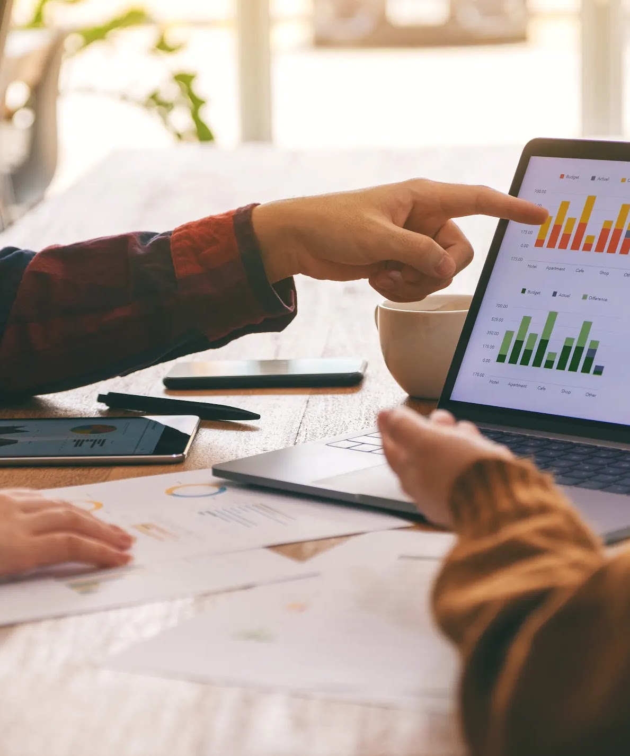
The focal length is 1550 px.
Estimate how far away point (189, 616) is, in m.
0.758
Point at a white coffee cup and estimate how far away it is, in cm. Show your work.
Position in the image: (421, 340)
Edge pixels: (407, 392), (434, 294)
Apparent size = √((434 − 407)² + (392 − 294)²) = 102 px
Real size ≈ 7.1 cm
Distance from the camera = focal length × real size / apparent size = 1550 × 7.1 / 102 = 107.9 cm
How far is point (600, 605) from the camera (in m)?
0.666
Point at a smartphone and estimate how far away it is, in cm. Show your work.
Position in the image: (264, 374)
Edge pixels: (164, 379), (364, 371)
Apparent size = √((364 − 164)² + (379 − 371)²) = 200 px
Real size ≈ 15.0 cm
Distance from the camera = focal length × real size / apparent size = 1550 × 15.0 / 200 = 116.2 cm
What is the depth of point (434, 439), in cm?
75.6
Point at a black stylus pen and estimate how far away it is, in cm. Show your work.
Position in the image: (175, 407)
Edge pixels: (97, 398), (259, 416)
Apparent size = √((259 − 97)² + (416 − 398)²) = 163 px
Real size ≈ 11.3 cm
Distance from the camera = focal length × real size / apparent size = 1550 × 11.3 / 163 = 107.5 cm
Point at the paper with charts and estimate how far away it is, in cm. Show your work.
Position in the image: (212, 515)
Edge pixels: (49, 491), (406, 525)
Apparent size = √((406 − 49)² + (525 − 491)²) = 359 px
Real size ≈ 20.0 cm
Distance from the camera = focal length × real size / apparent size = 1550 × 20.0 / 359 = 86.4 cm
